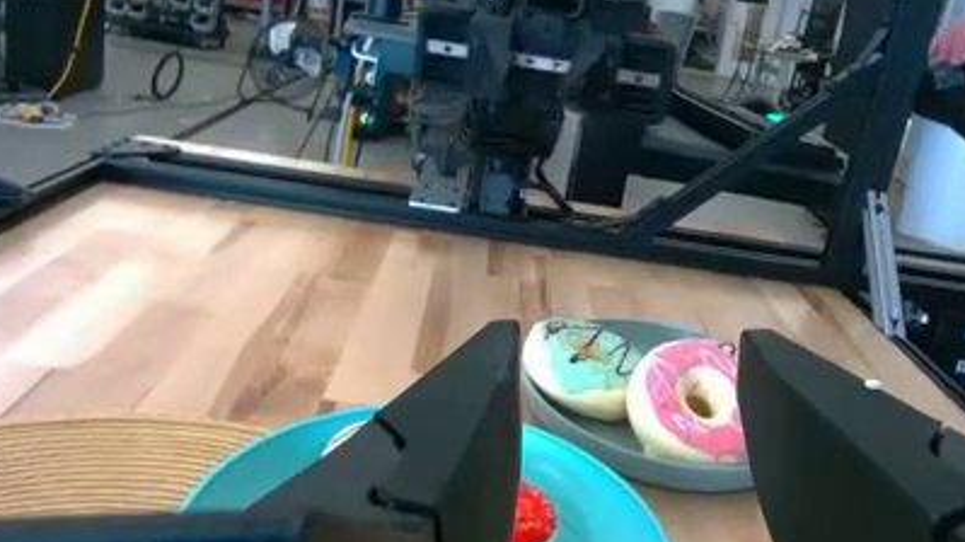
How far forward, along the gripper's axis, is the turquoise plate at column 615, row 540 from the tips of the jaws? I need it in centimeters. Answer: 15cm.
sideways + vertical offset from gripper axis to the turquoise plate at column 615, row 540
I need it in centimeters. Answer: Right by 1cm, down by 17cm.
